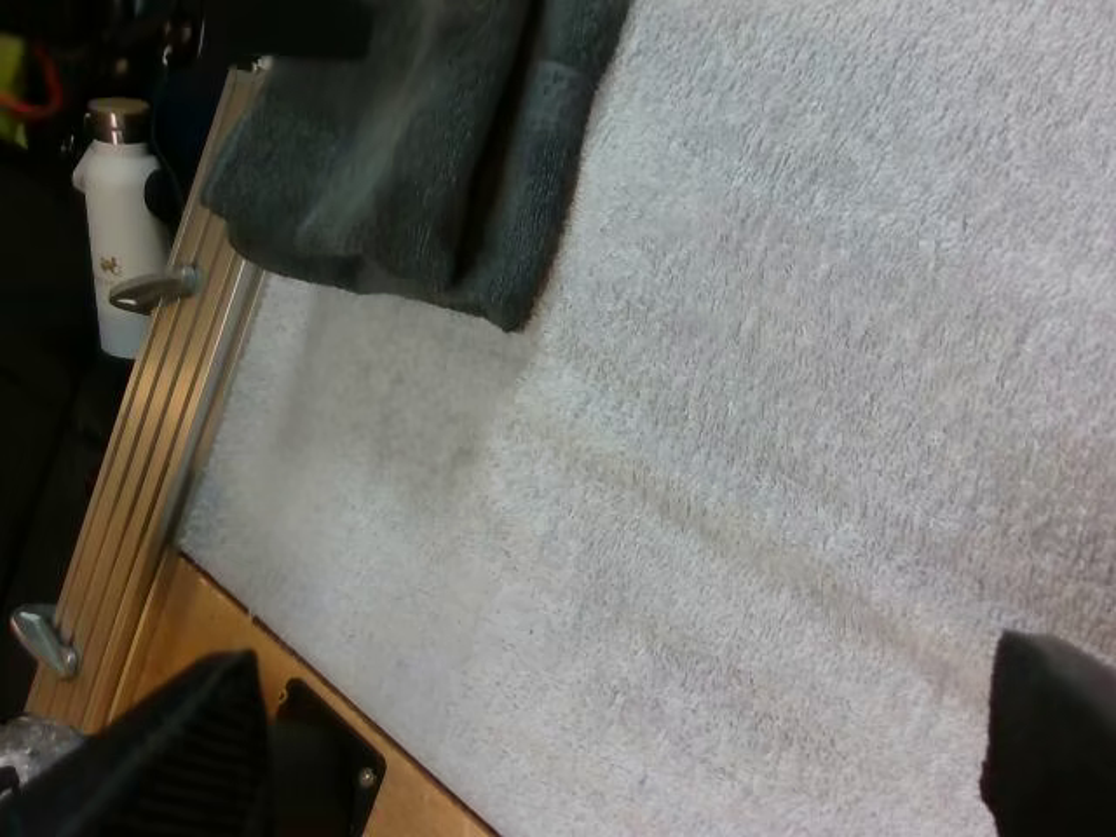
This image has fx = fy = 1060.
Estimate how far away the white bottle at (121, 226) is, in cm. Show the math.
Actual span ≈ 6.0 cm
Edge pixels: (89, 231), (160, 221)
Span in the image = √((160 - 89)² + (231 - 221)²) = 72 px
Distance = focal length · actual span / span in the image = 1060 · 6.0 / 72 = 88.3 cm
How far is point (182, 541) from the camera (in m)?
0.679
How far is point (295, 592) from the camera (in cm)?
56.5
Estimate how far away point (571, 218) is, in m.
0.443
